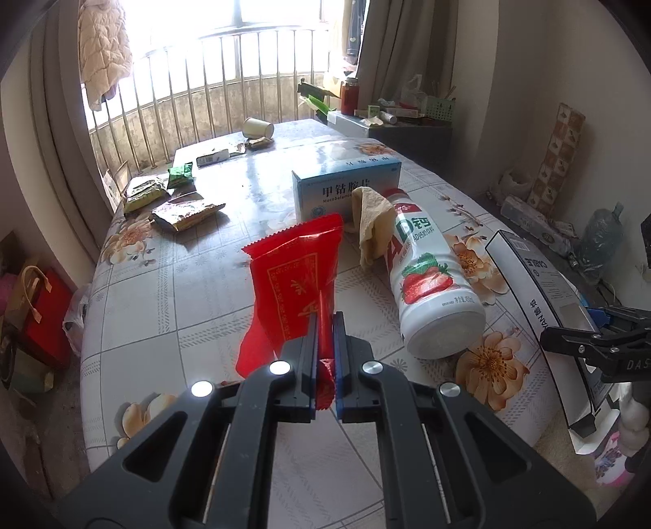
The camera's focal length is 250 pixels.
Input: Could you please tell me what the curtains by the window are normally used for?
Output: Curtains are normally used to block light and give privacy at a window.
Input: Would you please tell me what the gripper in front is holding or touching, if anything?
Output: The gripper appears to be holding a shiny red packet between its black jaws.
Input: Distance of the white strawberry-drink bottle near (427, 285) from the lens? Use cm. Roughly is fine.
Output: About 16 centimetres
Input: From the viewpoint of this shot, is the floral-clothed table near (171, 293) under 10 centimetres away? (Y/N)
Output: N
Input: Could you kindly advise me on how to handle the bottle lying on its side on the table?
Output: Please grip it gently around the body and keep it steady, since it could roll, and check that its cap is closed before tilting it.
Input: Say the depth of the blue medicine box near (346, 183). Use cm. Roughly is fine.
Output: About 27 centimetres
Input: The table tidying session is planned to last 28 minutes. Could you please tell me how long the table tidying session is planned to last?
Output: The table tidying session is planned to last 28 minutes.
